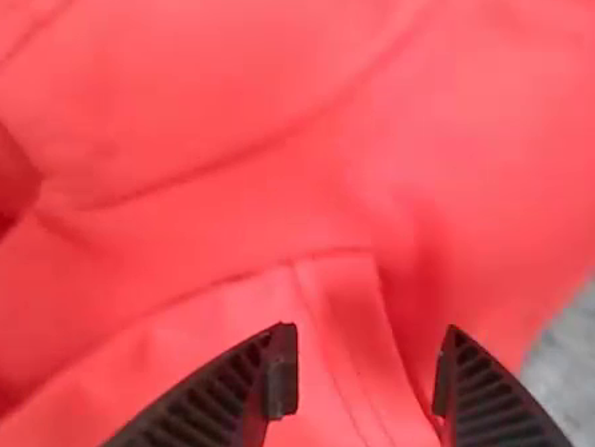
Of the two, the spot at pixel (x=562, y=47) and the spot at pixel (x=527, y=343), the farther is the spot at pixel (x=527, y=343).
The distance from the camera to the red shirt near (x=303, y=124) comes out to 6 in.
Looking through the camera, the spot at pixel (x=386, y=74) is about 6 in away.
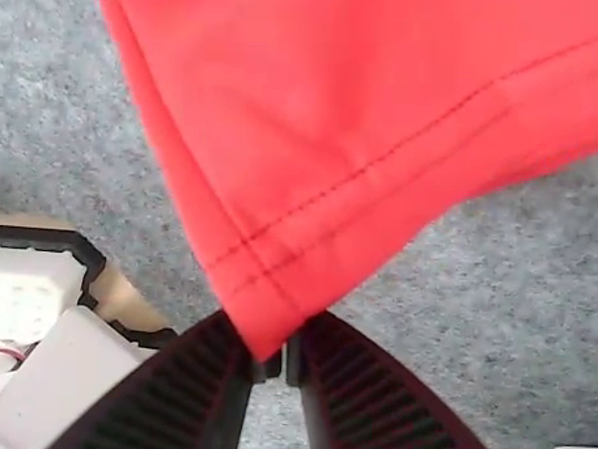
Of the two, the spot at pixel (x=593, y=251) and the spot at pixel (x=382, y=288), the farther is the spot at pixel (x=382, y=288).
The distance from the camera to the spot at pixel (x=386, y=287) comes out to 8 in.
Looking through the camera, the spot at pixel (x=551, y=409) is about 8 in away.
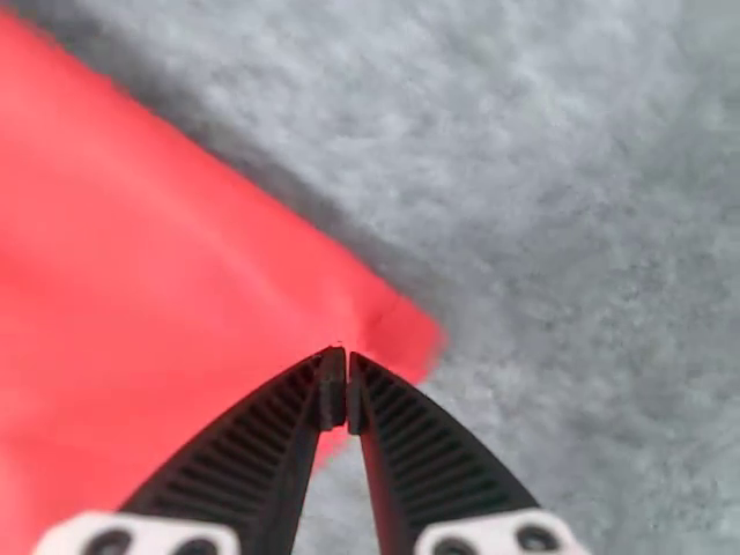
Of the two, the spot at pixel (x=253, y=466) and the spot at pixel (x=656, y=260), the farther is the spot at pixel (x=656, y=260).
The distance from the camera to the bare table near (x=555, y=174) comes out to 5 in.
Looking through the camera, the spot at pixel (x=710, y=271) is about 6 in away.
